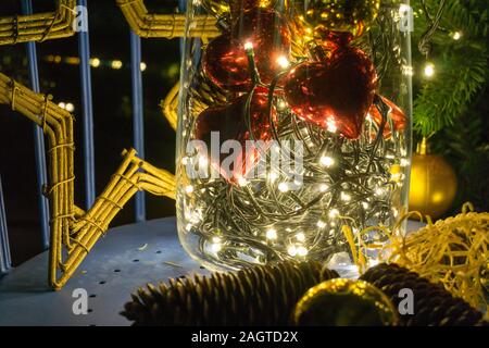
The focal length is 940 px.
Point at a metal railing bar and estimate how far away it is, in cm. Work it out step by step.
Position in the image: (137, 115)
Opposite edges: (130, 30), (141, 220)
Size in pixels = sqrt((141 - 130)^2 + (220 - 30)^2) = 190 px
True size ≈ 19.7 cm
Depth = focal length * true size / size in pixels = 940 * 19.7 / 190 = 97.5 cm
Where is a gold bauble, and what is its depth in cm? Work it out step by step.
Position in the image: (345, 306)
Opposite edges: (296, 306), (395, 308)
Size in pixels = sqrt((395 - 296)^2 + (308 - 306)^2) = 99 px
True size ≈ 5.7 cm
Depth = focal length * true size / size in pixels = 940 * 5.7 / 99 = 54.1 cm
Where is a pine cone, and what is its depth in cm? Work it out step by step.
Position in the image: (227, 296)
Opposite edges: (121, 313), (336, 276)
Size in pixels = sqrt((336 - 121)^2 + (313 - 276)^2) = 218 px
True size ≈ 13.8 cm
Depth = focal length * true size / size in pixels = 940 * 13.8 / 218 = 59.5 cm
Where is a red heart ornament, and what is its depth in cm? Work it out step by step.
Position in the image: (334, 91)
Opposite edges: (287, 101), (376, 81)
Size in pixels = sqrt((376 - 287)^2 + (101 - 81)^2) = 91 px
True size ≈ 6.3 cm
Depth = focal length * true size / size in pixels = 940 * 6.3 / 91 = 65.1 cm
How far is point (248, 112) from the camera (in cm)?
66.9
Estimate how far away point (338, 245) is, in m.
0.725
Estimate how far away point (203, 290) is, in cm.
59.0
